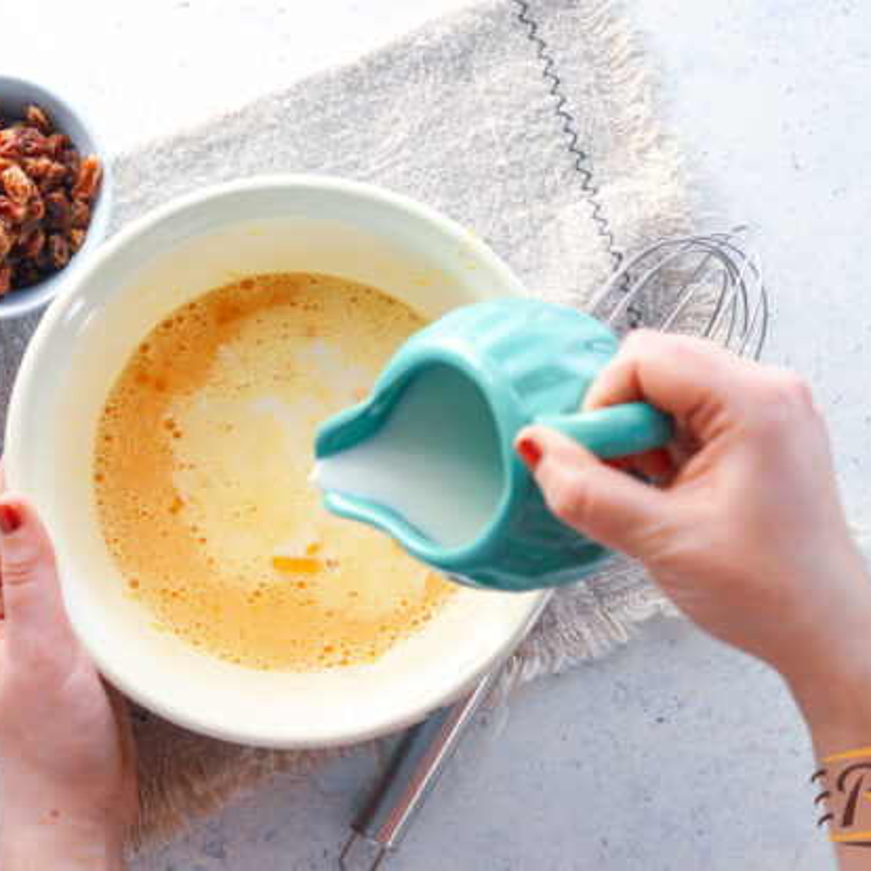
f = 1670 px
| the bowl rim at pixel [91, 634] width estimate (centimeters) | 21.3 |
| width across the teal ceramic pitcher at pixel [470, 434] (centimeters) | 10.1 |
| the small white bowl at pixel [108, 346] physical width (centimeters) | 21.7 |
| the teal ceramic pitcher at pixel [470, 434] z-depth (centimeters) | 57.1 |
